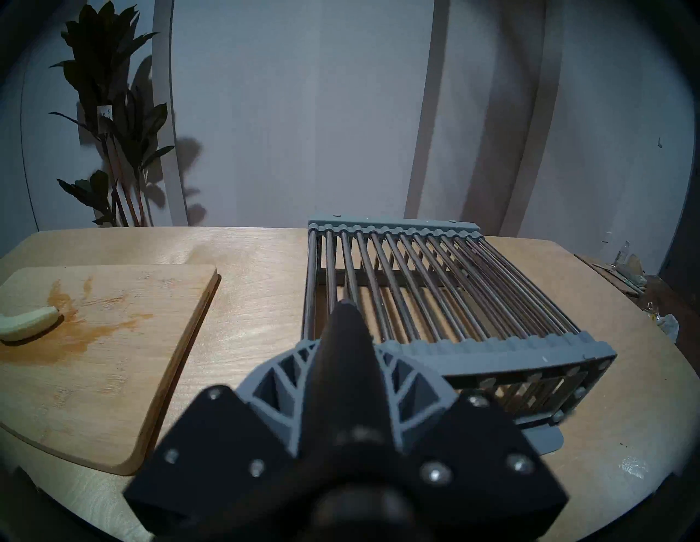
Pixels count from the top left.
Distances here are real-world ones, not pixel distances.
From the spot at (178, 212) to the spot at (265, 210) it is fifty centimetres.
From the spot at (602, 363) to the spot at (211, 21) it is one hundred eighty-one centimetres.
The estimated depth of the spot at (135, 375) from the camera is nineteen centimetres.
